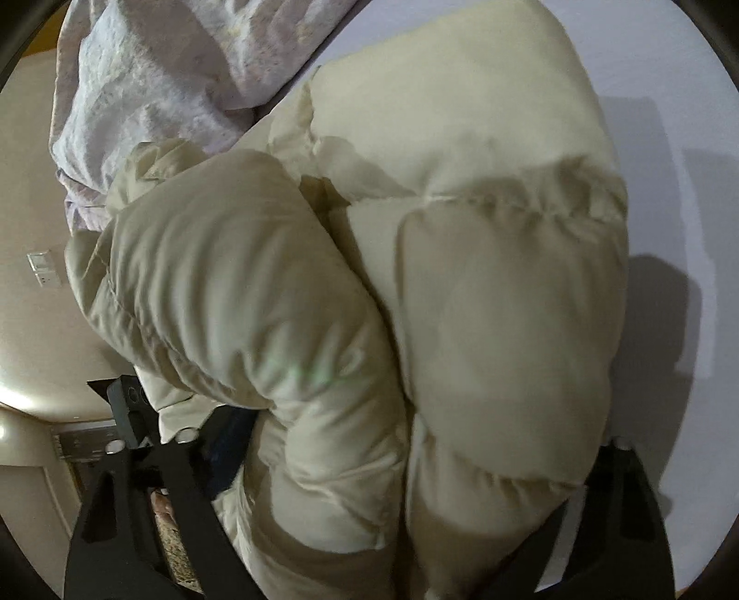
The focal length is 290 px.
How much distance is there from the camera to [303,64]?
181 millimetres

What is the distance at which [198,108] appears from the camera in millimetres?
183

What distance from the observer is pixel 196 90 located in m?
0.165

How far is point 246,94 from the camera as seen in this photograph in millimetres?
194

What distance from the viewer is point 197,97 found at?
0.559ft
